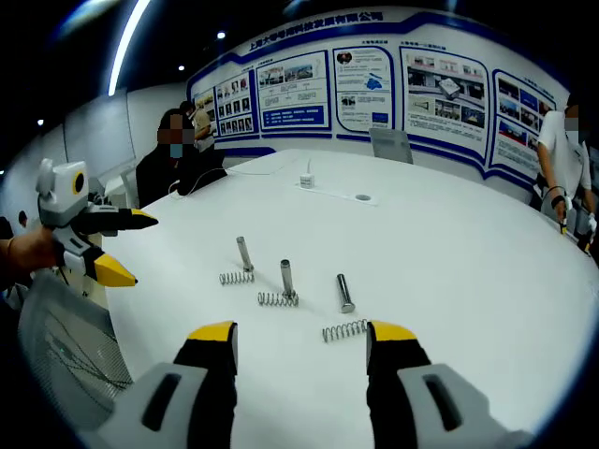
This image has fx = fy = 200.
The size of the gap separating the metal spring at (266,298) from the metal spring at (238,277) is 3.4 cm.
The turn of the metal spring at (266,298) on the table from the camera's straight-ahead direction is 85 deg.
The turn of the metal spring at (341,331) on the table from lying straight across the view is 9 deg.
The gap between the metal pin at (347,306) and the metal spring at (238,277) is 12.1 cm.
